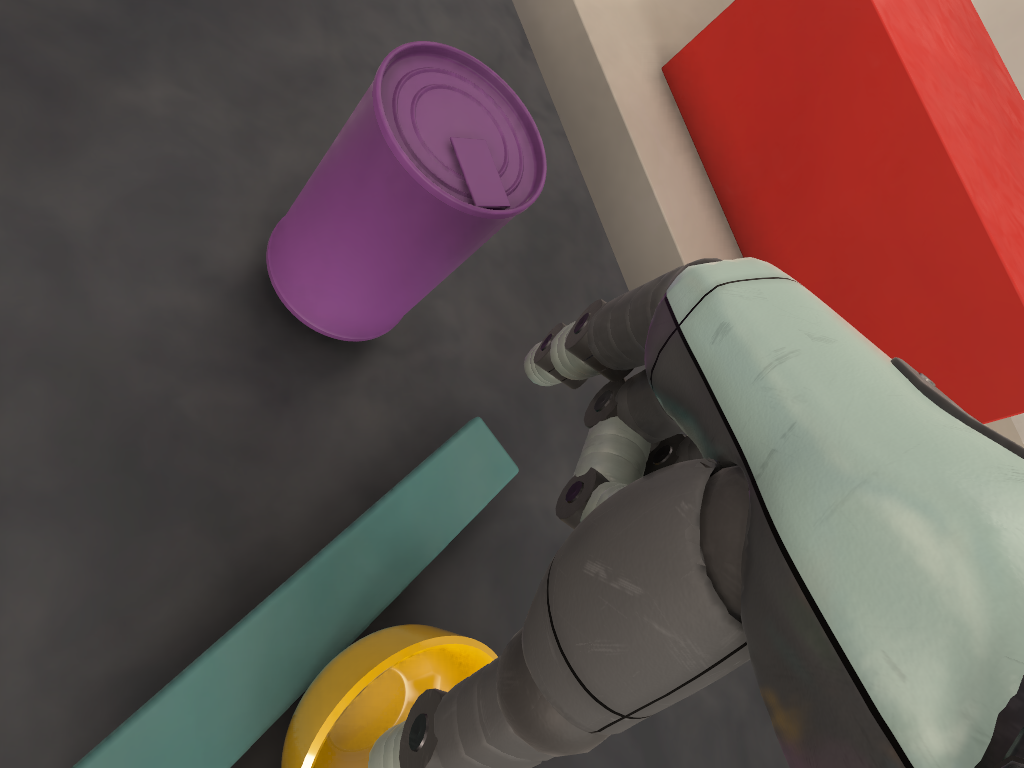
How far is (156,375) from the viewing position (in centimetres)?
25.9

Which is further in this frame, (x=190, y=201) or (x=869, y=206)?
(x=869, y=206)

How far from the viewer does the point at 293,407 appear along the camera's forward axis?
286 millimetres

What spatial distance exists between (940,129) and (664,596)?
0.636 m

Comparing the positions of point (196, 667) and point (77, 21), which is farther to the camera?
point (77, 21)

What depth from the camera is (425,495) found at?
27.4 centimetres

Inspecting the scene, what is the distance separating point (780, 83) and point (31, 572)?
692 mm

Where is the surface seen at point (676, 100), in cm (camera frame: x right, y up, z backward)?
(17.4, 29.9, -75.7)

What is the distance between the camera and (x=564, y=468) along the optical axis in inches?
14.07

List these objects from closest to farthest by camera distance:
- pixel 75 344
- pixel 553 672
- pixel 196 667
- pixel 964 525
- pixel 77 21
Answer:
pixel 964 525
pixel 553 672
pixel 196 667
pixel 75 344
pixel 77 21

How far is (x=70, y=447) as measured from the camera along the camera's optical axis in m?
0.236

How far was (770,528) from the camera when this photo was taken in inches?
3.35

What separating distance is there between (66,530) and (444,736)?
0.526 feet

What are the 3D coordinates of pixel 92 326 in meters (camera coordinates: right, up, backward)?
(-0.148, 0.020, -0.253)

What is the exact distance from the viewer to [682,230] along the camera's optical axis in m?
0.681

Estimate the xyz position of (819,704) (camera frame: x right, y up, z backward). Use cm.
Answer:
(3.1, -3.3, -7.3)

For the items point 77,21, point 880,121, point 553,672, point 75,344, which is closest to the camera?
point 553,672

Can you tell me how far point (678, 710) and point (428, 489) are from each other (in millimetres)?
177

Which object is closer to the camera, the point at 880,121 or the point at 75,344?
the point at 75,344

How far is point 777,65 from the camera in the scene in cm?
67.1

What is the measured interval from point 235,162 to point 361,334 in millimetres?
99

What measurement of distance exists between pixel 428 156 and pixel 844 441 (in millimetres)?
161

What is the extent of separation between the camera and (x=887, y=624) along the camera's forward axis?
70 mm
